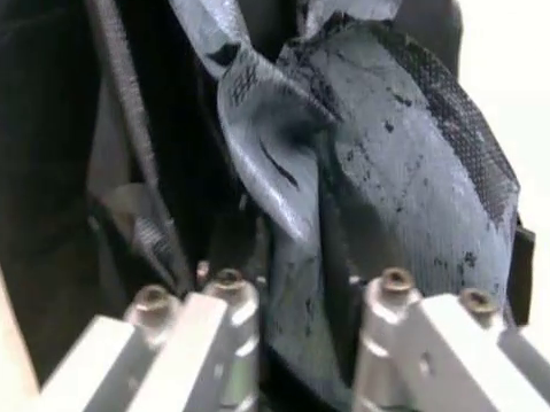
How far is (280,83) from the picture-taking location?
0.120m

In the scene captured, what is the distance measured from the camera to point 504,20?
33.1 centimetres

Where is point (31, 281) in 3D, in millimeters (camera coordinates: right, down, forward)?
(-142, 33, 211)

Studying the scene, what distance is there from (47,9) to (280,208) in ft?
0.450

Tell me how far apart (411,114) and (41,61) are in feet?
0.541

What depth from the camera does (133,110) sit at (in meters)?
0.133

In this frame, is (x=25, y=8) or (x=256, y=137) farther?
(x=25, y=8)

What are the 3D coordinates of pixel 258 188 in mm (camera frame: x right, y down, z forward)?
(-5, -4, 115)

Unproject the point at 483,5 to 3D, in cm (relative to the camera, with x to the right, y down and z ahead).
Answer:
(17.4, -12.6, 31.6)

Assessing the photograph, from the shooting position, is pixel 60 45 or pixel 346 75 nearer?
pixel 346 75

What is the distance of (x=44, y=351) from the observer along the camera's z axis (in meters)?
0.237

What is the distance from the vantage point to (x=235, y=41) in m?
0.122

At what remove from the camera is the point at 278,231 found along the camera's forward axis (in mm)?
115

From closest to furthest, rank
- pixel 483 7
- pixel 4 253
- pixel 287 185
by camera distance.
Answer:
1. pixel 287 185
2. pixel 4 253
3. pixel 483 7

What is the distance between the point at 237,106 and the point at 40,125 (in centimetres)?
12.1

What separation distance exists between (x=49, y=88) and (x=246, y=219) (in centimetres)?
12.5

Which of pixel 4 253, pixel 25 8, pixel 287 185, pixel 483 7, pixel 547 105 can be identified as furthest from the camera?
pixel 547 105

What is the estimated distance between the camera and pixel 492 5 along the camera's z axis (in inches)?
12.59

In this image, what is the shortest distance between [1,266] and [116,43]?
13.9 cm

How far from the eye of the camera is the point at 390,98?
129 millimetres

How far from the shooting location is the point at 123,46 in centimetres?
13.1

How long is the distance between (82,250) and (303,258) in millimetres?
159

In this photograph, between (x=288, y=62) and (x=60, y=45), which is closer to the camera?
(x=288, y=62)
